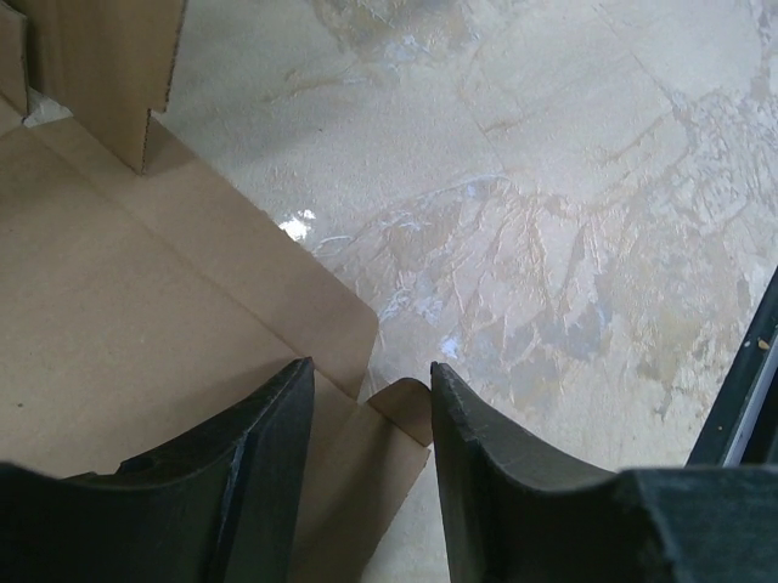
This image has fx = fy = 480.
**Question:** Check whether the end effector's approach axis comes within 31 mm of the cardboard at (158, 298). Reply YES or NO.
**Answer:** NO.

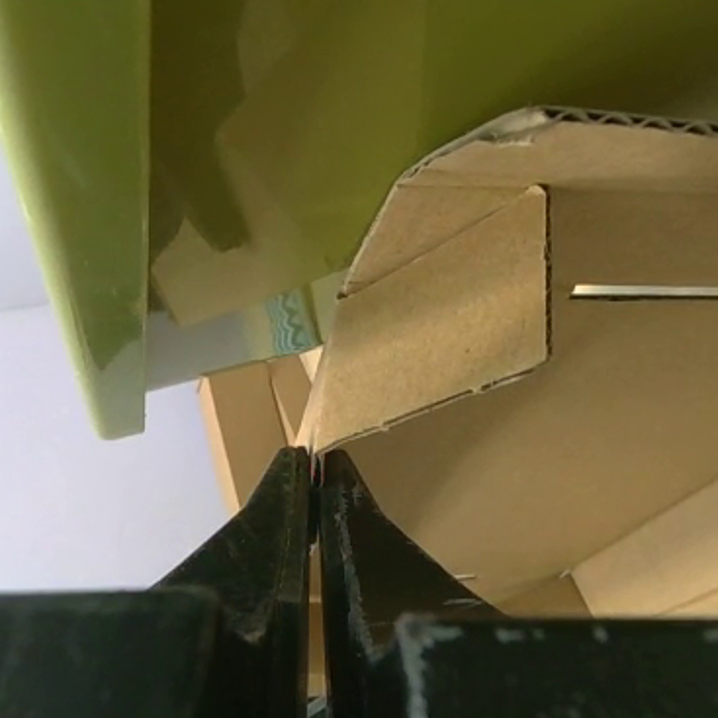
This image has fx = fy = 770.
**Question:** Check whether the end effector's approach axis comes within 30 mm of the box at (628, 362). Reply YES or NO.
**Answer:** NO.

